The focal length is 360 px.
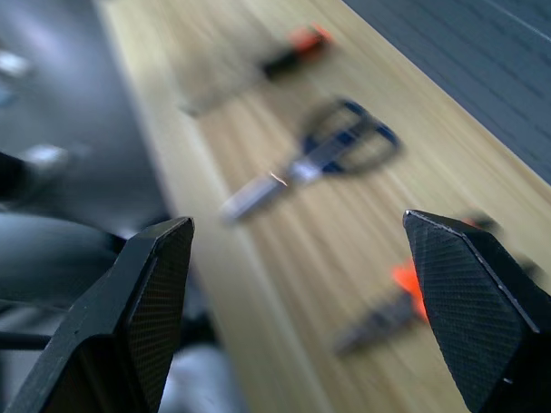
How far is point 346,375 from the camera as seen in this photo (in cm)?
25.0

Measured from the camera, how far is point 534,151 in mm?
290

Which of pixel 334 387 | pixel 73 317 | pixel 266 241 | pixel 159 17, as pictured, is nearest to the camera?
pixel 73 317

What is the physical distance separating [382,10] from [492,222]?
0.838 ft

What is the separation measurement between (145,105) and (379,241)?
1.008 feet

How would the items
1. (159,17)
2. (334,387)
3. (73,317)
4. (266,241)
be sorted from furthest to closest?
(159,17), (266,241), (334,387), (73,317)

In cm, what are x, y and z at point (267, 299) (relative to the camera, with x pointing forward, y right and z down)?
(28.5, -0.6, 7.3)

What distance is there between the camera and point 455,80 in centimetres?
33.4

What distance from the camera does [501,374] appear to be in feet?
0.21

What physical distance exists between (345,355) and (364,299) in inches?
1.71

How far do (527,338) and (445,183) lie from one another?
0.27 meters

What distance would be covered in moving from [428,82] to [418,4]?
74 mm

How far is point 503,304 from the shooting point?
64 millimetres

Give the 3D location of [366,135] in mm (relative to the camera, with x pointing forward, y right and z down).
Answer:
(344, 87, -68)

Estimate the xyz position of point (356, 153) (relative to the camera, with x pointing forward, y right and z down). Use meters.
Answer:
(0.337, 0.076, -0.049)

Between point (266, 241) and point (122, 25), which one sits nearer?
point (266, 241)

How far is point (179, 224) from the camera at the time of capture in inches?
3.63

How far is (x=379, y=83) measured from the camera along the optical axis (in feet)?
1.23

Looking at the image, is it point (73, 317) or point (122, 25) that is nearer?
point (73, 317)

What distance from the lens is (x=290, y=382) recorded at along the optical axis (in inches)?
9.97

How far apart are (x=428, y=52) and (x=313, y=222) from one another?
0.21 meters

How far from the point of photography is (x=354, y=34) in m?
0.42

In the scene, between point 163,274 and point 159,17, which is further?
point 159,17
